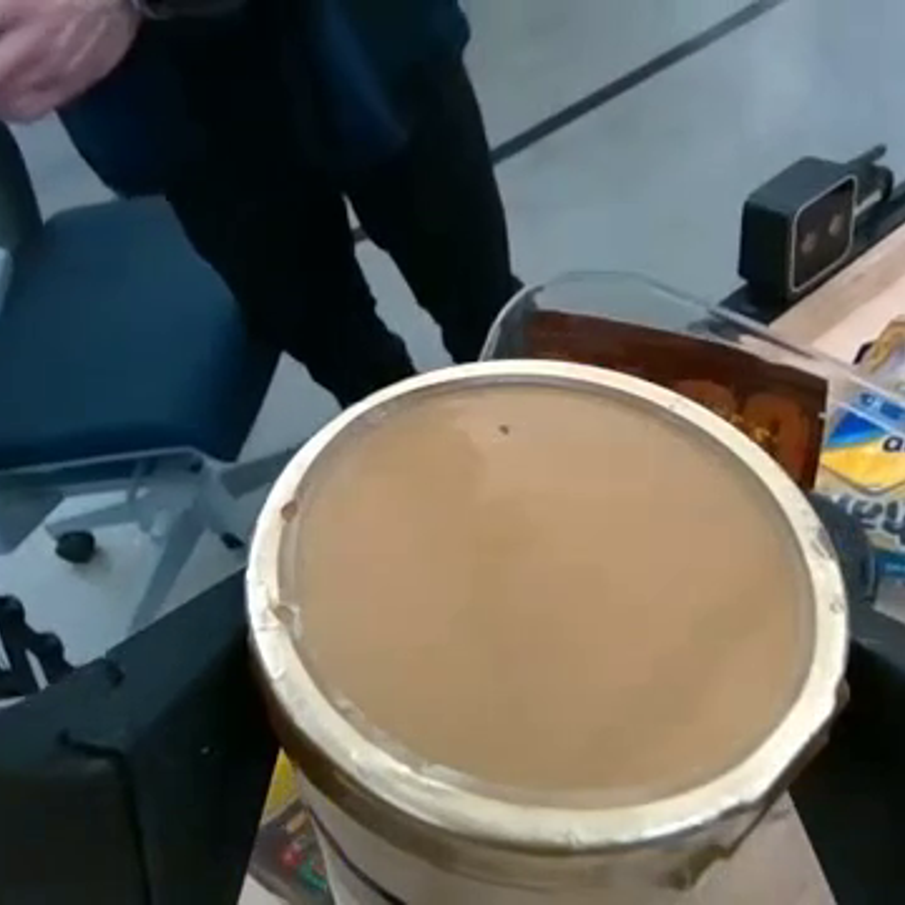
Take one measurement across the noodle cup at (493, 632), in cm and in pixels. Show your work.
Actual size ~ 5.7 cm
Opposite edges: (250, 632), (848, 632)
Size in the image = 848 - 250 = 598 px
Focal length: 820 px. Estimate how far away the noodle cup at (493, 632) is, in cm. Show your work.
Distance = focal length * actual size / size in the image = 820 * 5.7 / 598 = 7.8 cm
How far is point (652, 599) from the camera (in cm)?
8.0
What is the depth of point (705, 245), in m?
1.765
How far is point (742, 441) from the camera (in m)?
0.091
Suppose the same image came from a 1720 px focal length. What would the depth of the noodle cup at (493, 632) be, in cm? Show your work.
Distance = focal length * actual size / size in the image = 1720 * 5.7 / 598 = 16.4 cm
